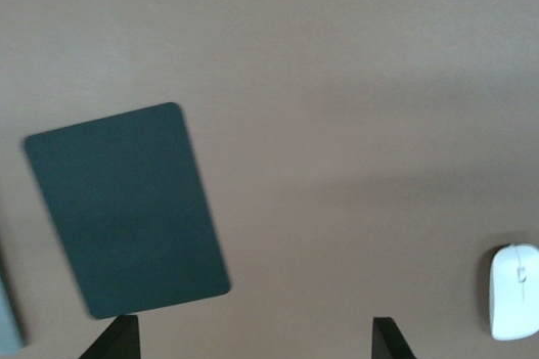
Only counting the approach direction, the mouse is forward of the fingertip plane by 245 millimetres.
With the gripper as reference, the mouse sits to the right.
